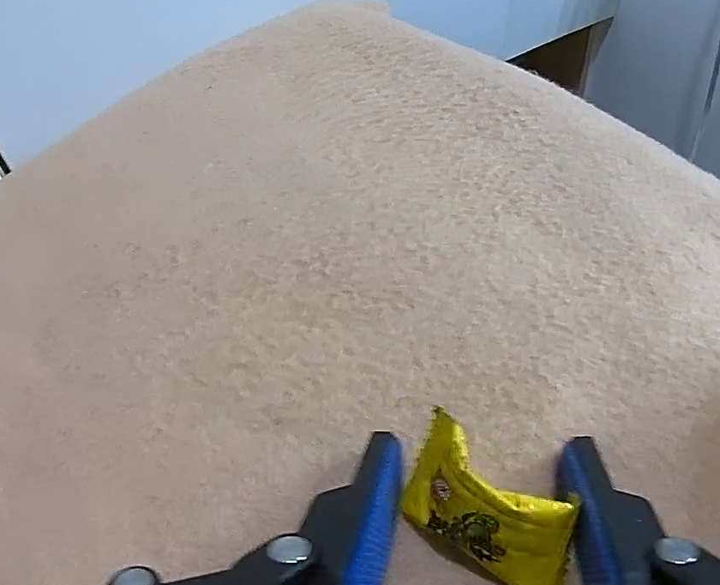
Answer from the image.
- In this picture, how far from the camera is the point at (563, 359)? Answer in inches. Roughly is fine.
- 5 inches
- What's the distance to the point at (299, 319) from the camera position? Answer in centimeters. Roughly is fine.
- 15 centimeters
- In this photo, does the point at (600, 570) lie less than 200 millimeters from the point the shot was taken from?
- yes
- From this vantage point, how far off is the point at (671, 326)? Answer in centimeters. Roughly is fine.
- 13 centimeters
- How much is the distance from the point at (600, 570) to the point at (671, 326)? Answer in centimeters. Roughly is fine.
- 9 centimeters
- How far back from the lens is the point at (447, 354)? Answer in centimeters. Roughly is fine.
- 14 centimeters
